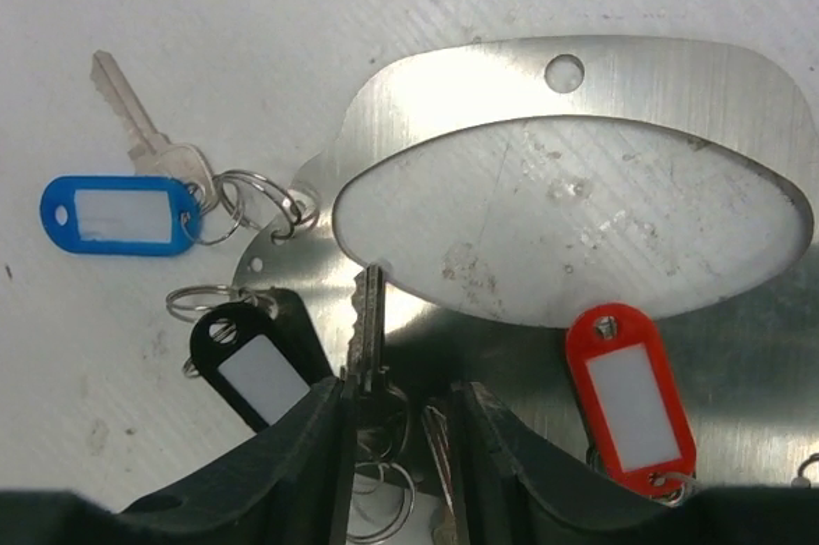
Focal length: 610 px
Is the pixel column number of the silver key located at (159,156) higher than that of the image's centre column? Answer: no
Which direction should a lid resting on the silver key located at (159,156) be shifted in the image to cover the red tag located at (632,410) instead, right or left? Answer: right
In top-left-origin pixel coordinates, is the y of the red tag located at (632,410) minus the y of the blue tag located at (106,215) negative or positive? Answer: positive
Would pushing the red tag located at (632,410) away from the blue tag located at (106,215) send it rightward in this image? Answer: yes
If the photo is trimmed a little at a time from the top, which of the blue tag located at (106,215) or the red tag located at (632,410) gets cut off first? Answer: the blue tag
Does the blue tag located at (106,215) fall inside the right half of the frame? Answer: no
